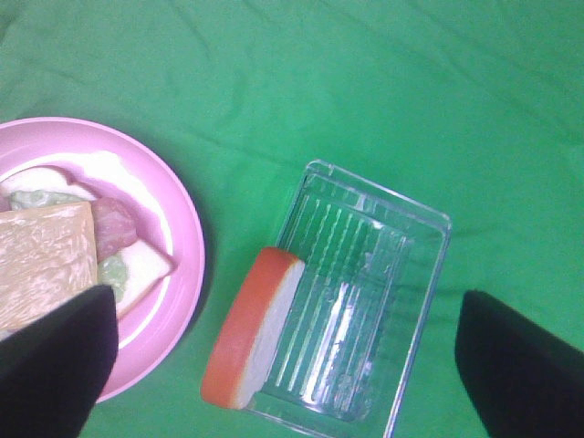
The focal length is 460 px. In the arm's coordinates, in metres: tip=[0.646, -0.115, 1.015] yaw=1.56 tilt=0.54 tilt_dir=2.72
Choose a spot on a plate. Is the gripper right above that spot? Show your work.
Plate: at (100, 157)
Going straight down, the gripper lands at: (210, 280)
Offset right in the image: about -0.087 m
Offset up in the image: about 0.096 m
Image right, in the arm's axes = (cos(yaw), sin(yaw)) = (cos(1.56), sin(1.56)) = (0.011, 1.000)
Image up, in the arm's axes = (-sin(yaw), cos(yaw)) = (-1.000, 0.011)
Move = offset right * image right + offset up * image up = -0.087 * (0.011, 1.000) + 0.096 * (-1.000, 0.011) = (-0.097, -0.086) m
Goal = tip + move = (0.646, -0.115) + (-0.097, -0.086) = (0.549, -0.201) m
Distance to move = sqrt((-0.097)^2 + (-0.086)^2) = 0.130 m
Lined up (within 0.02 m)? 0.130 >= 0.02, so no
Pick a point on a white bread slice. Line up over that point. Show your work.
White bread slice: at (244, 350)
Going straight down, the gripper lands at: (210, 280)
Offset right in the image: about 0.008 m
Offset up in the image: about -0.033 m
Image right, in the arm's axes = (cos(yaw), sin(yaw)) = (cos(1.56), sin(1.56)) = (0.011, 1.000)
Image up, in the arm's axes = (-sin(yaw), cos(yaw)) = (-1.000, 0.011)
Move = offset right * image right + offset up * image up = 0.008 * (0.011, 1.000) + (-0.033) * (-1.000, 0.011) = (0.033, 0.008) m
Goal = tip + move = (0.646, -0.115) + (0.033, 0.008) = (0.679, -0.107) m
Distance to move = sqrt(0.033^2 + 0.008^2) = 0.034 m
Lined up to begin with (within 0.02 m)? 0.034 >= 0.02, so no
